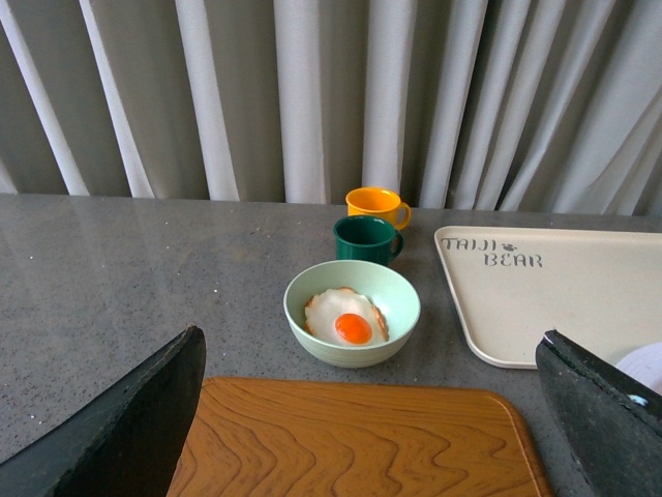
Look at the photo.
In a straight line, how far is the white plate near column 642, row 364 from the fingertips? Give it in centimeters. 37.5
quick check: the wooden board near column 265, row 437 left or right of the tool tip left
Would a 6 cm advance of the TCP along its approach vector fall short of the wooden board near column 265, row 437? Yep
How far do you have to raise or lower the gripper, in its own frame, to point straight at the wooden board near column 265, row 437? Give it in centimeters. down: 20.9
